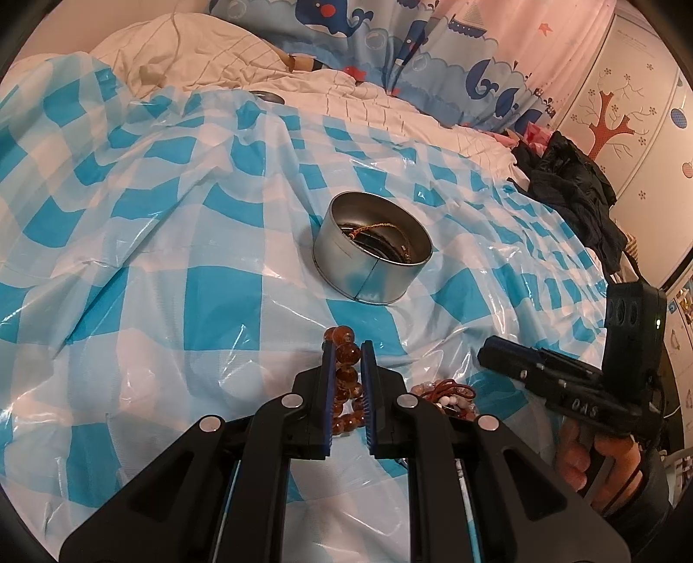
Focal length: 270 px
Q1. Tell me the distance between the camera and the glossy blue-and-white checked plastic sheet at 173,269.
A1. 0.156 meters

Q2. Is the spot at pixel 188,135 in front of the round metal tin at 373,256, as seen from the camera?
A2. no

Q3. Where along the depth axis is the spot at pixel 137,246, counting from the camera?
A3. 0.145 meters

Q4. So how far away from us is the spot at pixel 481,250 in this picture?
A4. 0.296 meters

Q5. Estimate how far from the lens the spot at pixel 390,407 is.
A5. 0.077 meters

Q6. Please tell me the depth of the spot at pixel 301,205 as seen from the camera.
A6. 0.272 meters

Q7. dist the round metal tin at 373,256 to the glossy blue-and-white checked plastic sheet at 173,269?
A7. 0.141 meters

